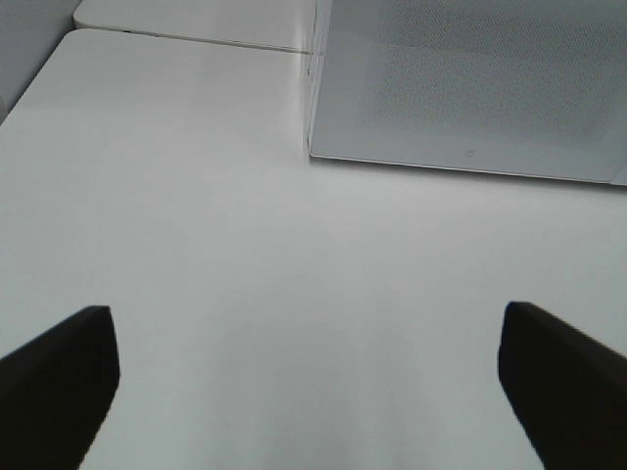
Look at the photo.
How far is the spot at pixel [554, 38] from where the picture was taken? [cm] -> About 40.0 cm from the camera.
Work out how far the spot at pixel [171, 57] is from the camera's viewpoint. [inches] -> Estimated at 25.1 in.
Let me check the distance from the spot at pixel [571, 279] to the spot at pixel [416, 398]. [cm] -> Roughly 20.0 cm.
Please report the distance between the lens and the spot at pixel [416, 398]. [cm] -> Around 36.4 cm.
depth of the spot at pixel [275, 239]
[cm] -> The camera is 45.1 cm from the spot at pixel [275, 239].
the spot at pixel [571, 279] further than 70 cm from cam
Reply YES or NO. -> NO
